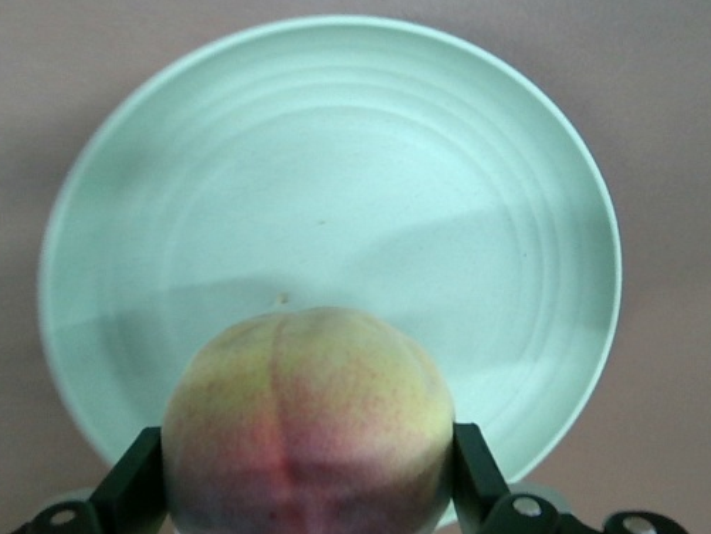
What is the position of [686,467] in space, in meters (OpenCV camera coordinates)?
(0.172, 0.104, 0.290)

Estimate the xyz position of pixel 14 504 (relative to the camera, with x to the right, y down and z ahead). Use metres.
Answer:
(-0.160, 0.112, 0.258)

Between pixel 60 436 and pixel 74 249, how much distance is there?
0.10 m

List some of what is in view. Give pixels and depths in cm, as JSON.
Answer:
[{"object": "peach", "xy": [308, 438], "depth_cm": 13.6}]

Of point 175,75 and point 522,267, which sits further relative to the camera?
point 522,267

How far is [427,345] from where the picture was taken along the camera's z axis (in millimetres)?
244

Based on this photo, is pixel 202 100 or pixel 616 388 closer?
pixel 202 100

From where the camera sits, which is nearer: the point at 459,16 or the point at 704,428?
the point at 459,16

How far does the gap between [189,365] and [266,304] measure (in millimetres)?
69

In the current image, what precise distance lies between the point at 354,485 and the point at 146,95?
0.14m

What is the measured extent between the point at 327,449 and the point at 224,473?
26 mm

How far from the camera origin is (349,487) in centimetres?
13.4

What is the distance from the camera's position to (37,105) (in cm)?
19.8

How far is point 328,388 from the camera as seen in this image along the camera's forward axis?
14.3cm

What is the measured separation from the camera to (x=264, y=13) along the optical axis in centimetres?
19.4

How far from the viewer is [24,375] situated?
0.24 m

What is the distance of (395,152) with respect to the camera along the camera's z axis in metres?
0.21

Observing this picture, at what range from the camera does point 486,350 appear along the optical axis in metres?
0.25
